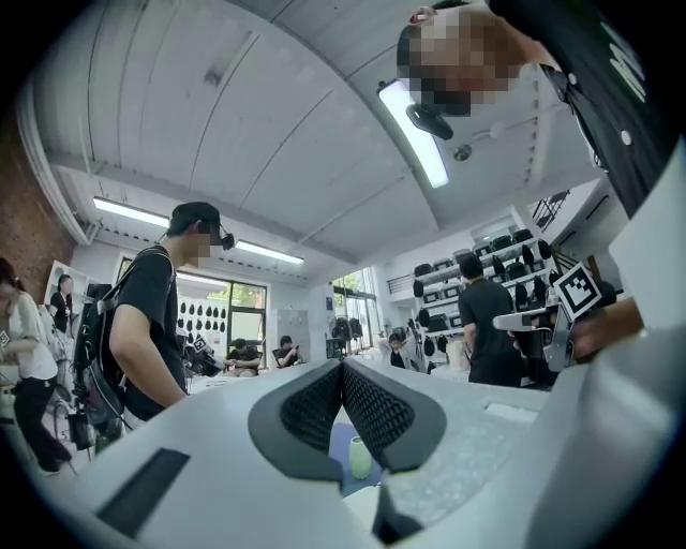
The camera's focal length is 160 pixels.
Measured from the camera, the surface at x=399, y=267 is 6.99 meters away.
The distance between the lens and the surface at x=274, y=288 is 4.27 meters.
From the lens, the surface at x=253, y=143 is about 1.22 meters away.
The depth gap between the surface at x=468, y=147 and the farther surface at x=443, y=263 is 1.30 meters.
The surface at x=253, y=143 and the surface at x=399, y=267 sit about 6.75 meters from each other.
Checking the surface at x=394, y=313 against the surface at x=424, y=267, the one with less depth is the surface at x=424, y=267.
